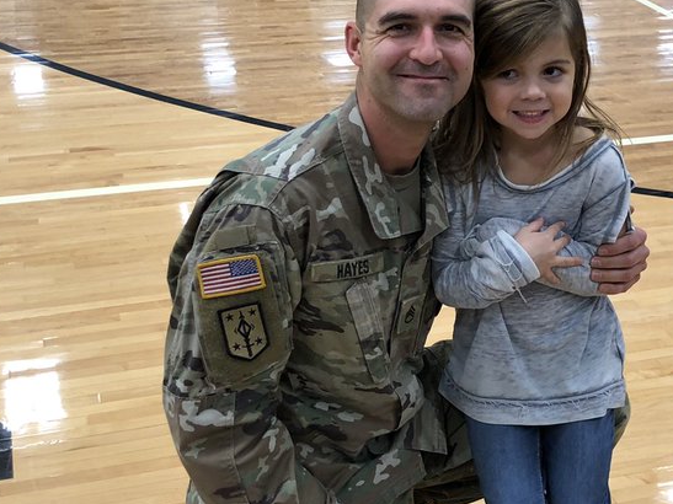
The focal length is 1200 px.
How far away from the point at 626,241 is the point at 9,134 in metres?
3.19

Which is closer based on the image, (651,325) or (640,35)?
(651,325)

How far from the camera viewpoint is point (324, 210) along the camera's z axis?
5.74 feet

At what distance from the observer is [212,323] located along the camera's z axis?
167 centimetres

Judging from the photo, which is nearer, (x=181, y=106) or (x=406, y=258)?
(x=406, y=258)

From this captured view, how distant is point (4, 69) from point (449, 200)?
380 centimetres

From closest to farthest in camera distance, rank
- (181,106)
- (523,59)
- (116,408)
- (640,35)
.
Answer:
1. (523,59)
2. (116,408)
3. (181,106)
4. (640,35)

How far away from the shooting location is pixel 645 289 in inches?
135

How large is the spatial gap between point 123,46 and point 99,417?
313 cm

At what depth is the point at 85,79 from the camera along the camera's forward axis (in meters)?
5.18

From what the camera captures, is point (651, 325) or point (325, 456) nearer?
point (325, 456)

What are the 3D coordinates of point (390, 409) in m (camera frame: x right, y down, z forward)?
(0.09, 0.25, 1.91)

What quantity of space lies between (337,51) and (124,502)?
3410 mm

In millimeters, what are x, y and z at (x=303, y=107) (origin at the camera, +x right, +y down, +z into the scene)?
(-134, -590, 4859)

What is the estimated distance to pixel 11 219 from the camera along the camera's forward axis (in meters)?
3.87

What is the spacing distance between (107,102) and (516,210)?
10.7 feet

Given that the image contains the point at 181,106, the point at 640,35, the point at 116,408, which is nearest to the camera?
the point at 116,408

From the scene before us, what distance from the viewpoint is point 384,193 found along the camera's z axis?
1.78 meters

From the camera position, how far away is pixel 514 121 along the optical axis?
5.98 ft

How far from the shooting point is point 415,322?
1927 millimetres

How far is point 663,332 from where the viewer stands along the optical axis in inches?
126

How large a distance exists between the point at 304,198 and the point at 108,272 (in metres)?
1.92

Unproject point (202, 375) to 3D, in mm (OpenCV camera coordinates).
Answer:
(-189, 174, 1726)
